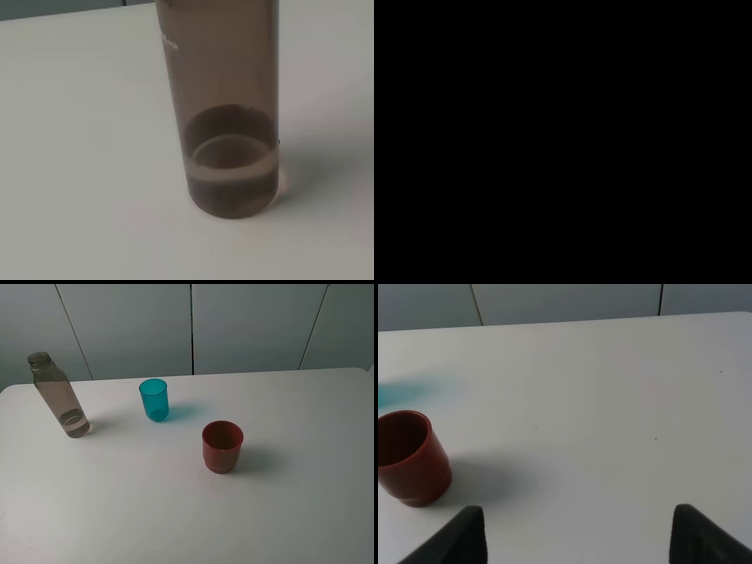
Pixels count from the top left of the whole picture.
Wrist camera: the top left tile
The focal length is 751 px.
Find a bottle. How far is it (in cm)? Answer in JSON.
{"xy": [222, 97], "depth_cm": 40.8}
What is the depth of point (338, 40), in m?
0.588
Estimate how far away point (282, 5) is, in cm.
62.3
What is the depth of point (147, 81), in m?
0.575
